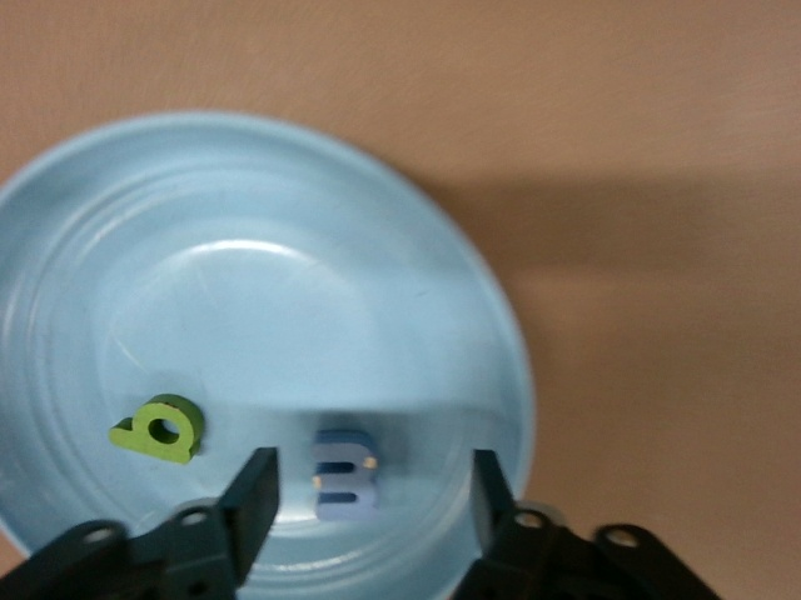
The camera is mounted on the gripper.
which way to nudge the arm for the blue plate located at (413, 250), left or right right
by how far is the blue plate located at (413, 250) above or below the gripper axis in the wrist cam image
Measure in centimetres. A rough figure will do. 8 up
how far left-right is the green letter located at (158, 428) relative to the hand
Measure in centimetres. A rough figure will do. 8 to the left
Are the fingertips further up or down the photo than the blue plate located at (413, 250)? down
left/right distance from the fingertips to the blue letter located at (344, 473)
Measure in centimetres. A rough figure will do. 1 to the left
